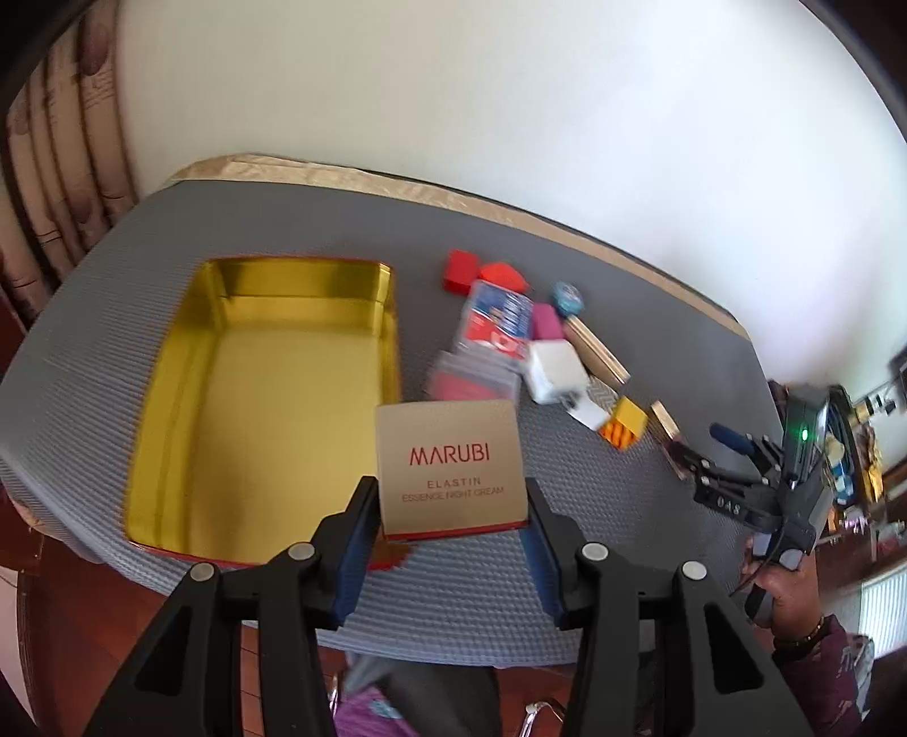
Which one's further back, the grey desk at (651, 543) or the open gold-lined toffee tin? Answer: It's the grey desk.
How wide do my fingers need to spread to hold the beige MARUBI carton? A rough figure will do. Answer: About 44 millimetres.
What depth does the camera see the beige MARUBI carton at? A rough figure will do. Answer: The camera is 101 millimetres from the beige MARUBI carton.
